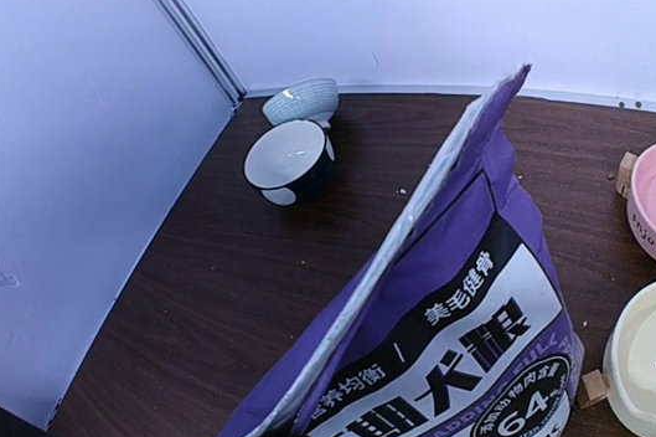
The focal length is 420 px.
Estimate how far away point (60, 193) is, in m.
0.559
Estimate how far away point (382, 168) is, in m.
0.509
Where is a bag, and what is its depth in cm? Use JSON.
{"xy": [459, 356], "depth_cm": 12.4}
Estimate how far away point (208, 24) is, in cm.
67.1
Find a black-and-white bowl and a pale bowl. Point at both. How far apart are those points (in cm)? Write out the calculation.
Black-and-white bowl: pixel (289, 160), depth ≈ 49.8 cm
Pale bowl: pixel (301, 99), depth ≈ 53.3 cm
Offset in the image plane ≈ 8.9 cm
Depth offset = 53.3 - 49.8 = 3.5 cm
Distance = sqrt(offset in the image plane^2 + depth offset^2) = sqrt(8.9^2 + 3.5^2) = 9.6 cm
